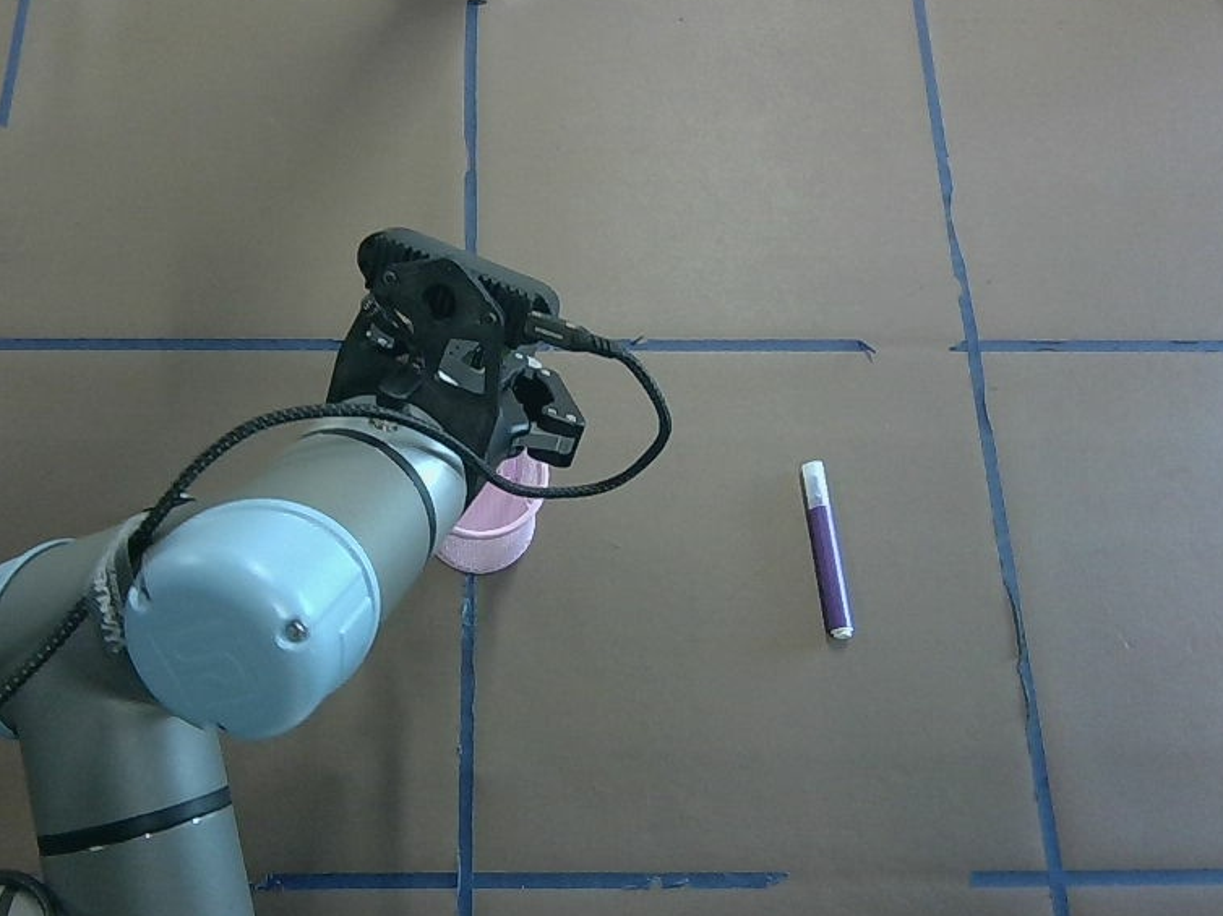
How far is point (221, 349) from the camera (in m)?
0.895
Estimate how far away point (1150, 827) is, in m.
0.775
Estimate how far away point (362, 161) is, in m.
0.958
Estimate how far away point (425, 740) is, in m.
0.788
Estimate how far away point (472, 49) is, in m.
0.998
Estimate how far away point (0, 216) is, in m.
0.934
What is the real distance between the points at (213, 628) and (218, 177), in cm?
67.0
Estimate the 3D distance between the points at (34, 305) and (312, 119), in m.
0.280
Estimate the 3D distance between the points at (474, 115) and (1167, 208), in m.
0.585
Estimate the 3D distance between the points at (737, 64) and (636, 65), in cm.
8.8
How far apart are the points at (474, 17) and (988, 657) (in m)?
0.689
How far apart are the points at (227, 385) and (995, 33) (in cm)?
74.5
